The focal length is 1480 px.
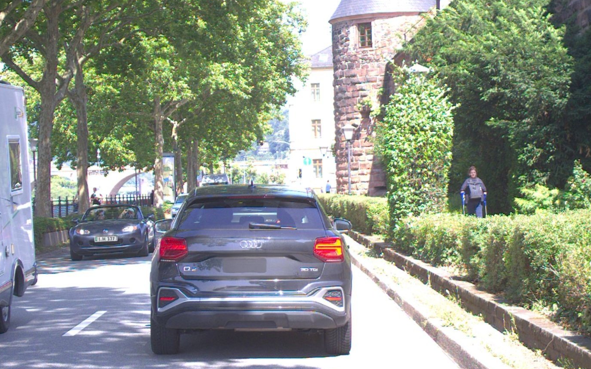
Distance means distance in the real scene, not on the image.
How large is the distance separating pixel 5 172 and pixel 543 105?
2263 cm

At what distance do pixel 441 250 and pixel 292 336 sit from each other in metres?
9.40

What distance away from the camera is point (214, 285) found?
12.3 meters

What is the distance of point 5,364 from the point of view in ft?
41.5

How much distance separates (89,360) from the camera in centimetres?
1285

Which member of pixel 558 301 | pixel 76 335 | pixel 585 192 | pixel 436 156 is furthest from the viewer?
pixel 585 192

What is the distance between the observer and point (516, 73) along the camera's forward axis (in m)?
36.2

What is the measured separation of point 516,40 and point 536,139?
2.74 metres

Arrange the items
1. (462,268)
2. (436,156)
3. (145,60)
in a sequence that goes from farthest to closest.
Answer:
(145,60), (436,156), (462,268)

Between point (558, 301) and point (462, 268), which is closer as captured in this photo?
point (558, 301)

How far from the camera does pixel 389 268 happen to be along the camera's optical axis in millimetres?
24254

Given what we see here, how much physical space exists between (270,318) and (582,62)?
975 inches

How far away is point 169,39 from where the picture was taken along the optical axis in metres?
72.5

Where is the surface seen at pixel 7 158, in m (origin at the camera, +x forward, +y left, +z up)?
(14.73, 2.87, 0.26)

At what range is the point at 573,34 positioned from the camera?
1438 inches

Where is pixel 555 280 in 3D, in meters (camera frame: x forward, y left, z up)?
(13.41, -2.36, -0.87)

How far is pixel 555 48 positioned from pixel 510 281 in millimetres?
21901

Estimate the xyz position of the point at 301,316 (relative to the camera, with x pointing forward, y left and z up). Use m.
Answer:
(12.19, -0.05, -1.08)

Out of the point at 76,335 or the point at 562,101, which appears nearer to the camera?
the point at 76,335

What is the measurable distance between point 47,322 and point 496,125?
2289 cm

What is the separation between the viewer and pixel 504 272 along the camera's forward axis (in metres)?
15.6

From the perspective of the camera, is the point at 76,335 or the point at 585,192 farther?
the point at 585,192

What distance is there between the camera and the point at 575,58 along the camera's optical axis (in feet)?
116
